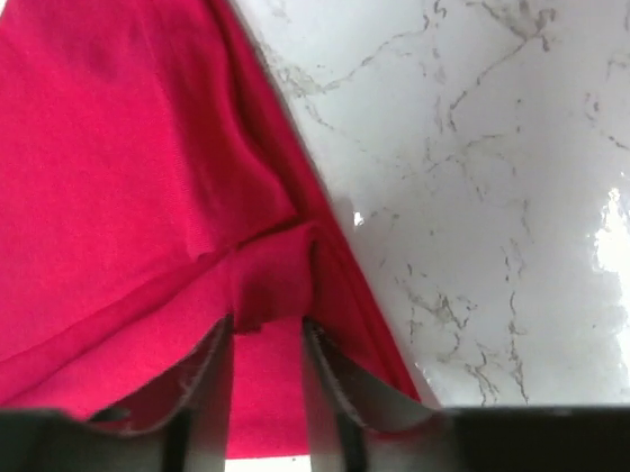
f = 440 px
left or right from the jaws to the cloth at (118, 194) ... left
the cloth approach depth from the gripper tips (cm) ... 5.4
